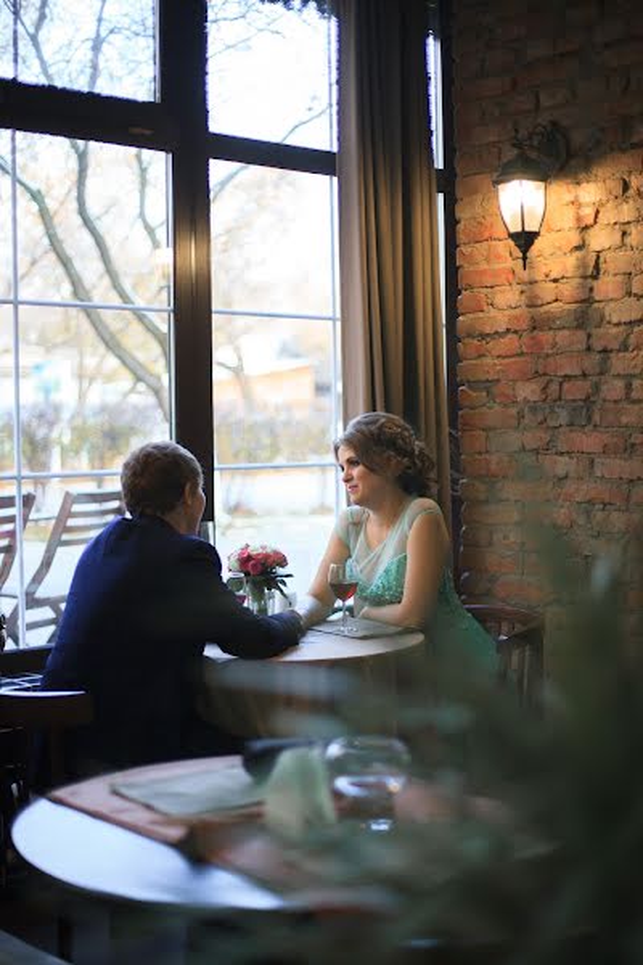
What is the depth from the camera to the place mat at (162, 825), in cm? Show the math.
Edge pixels: (49, 793), (241, 766)
Physical size across the line of sight ≈ 35.1 cm
Size in the image = √((241 − 49)² + (793 − 766)²) = 194 px
Focal length ≈ 1380 px
Distance = focal length × physical size ÷ size in the image = 1380 × 35.1 ÷ 194 = 249.7 cm
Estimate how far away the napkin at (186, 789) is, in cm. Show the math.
Edge pixels: (113, 793), (246, 770)
Physical size across the line of sight ≈ 24.5 cm
Size in the image = √((246 − 113)² + (793 − 770)²) = 135 px
Distance = focal length × physical size ÷ size in the image = 1380 × 24.5 ÷ 135 = 250.4 cm
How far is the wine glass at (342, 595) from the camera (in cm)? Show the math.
Edge pixels: (330, 565), (348, 626)
Physical size across the line of sight ≈ 18.5 cm
Size in the image = √((348 − 330)² + (626 − 565)²) = 64 px
Distance = focal length × physical size ÷ size in the image = 1380 × 18.5 ÷ 64 = 398.9 cm
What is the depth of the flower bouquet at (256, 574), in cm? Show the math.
Edge pixels: (260, 545), (260, 613)
Physical size across the line of sight ≈ 20.4 cm
Size in the image = 613 − 545 = 68 px
Distance = focal length × physical size ÷ size in the image = 1380 × 20.4 ÷ 68 = 414.0 cm
